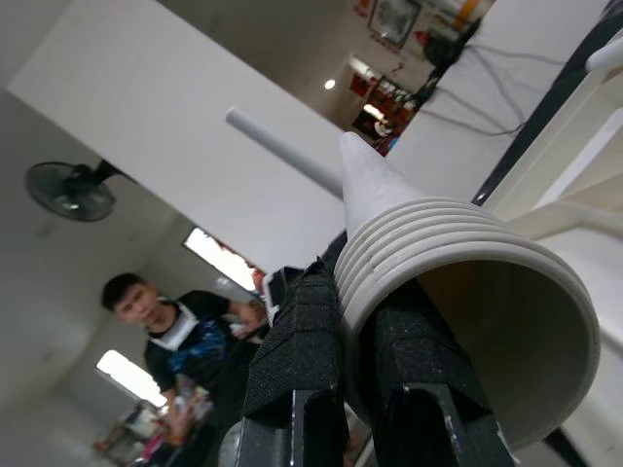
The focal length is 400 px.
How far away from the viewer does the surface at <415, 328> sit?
It's about 6.5 centimeters away.
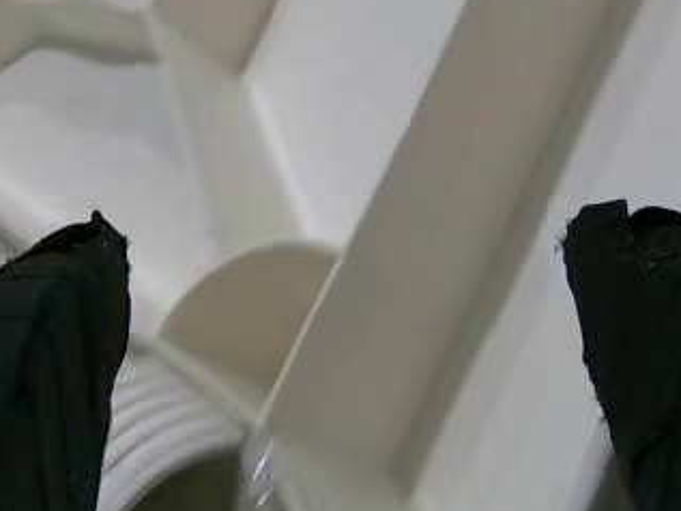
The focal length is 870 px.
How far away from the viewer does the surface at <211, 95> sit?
It's about 21.9 centimeters away.
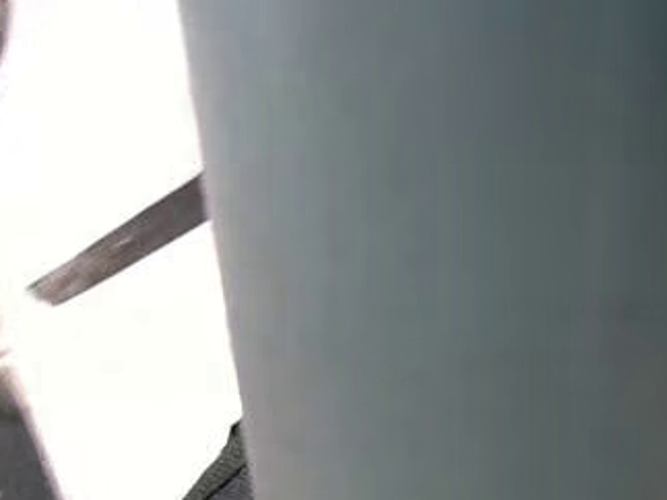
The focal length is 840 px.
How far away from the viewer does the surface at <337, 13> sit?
It's about 5.0 centimeters away.
